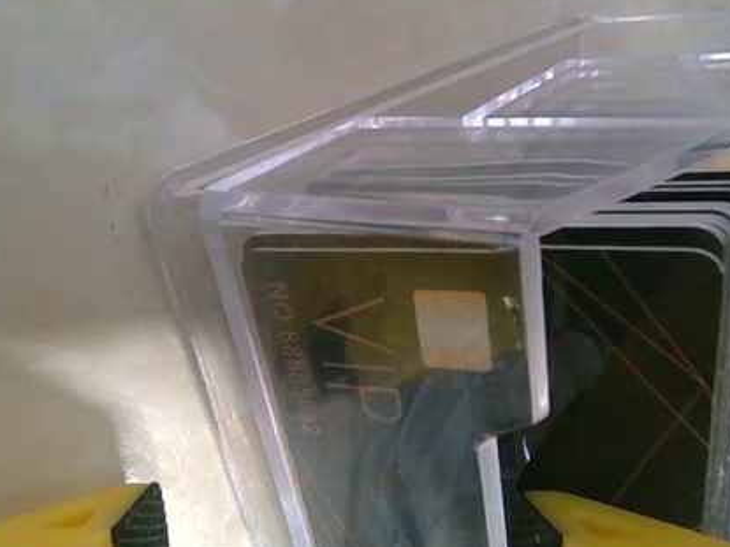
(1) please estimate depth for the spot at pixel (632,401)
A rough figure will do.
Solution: That's 8 cm.
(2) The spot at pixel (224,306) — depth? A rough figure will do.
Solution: That's 10 cm.
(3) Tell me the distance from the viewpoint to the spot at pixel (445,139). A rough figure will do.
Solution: The camera is 10 cm from the spot at pixel (445,139).
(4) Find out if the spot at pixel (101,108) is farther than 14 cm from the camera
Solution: no
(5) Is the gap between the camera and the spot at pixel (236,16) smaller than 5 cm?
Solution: no
